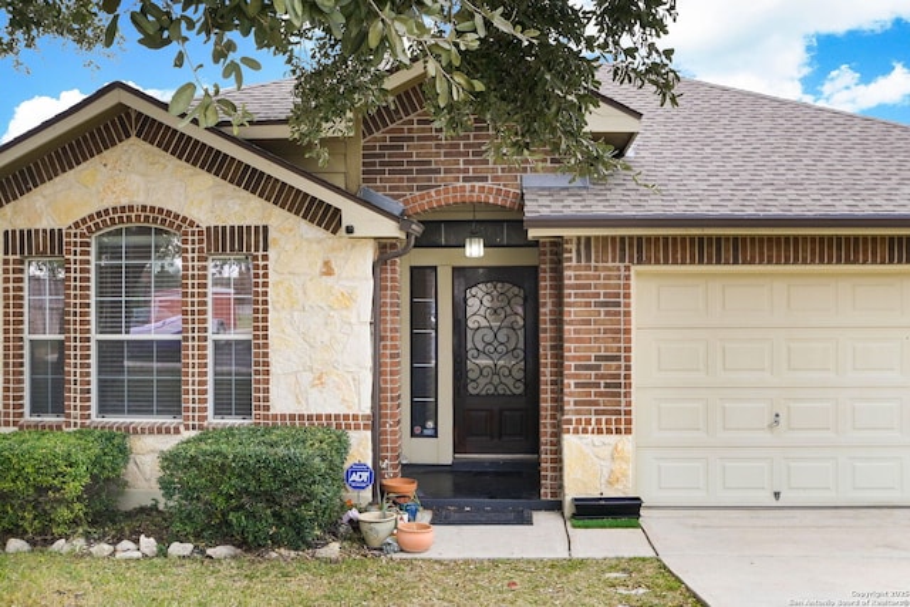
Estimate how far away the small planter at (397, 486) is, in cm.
858.6
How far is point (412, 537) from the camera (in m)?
7.41
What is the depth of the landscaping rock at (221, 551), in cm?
713.3
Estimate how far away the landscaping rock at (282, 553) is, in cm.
713.7
